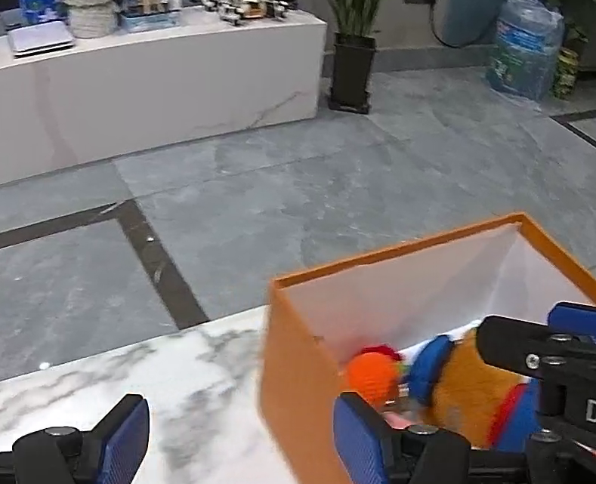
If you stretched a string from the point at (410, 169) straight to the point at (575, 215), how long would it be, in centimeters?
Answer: 48.5 cm.
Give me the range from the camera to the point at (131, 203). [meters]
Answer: 1.238 m.
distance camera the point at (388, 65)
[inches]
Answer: 81.6 in.
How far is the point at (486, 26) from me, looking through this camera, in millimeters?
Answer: 2216 mm.
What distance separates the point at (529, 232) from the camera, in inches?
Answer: 15.5 in.
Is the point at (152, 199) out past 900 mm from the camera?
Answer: Yes.
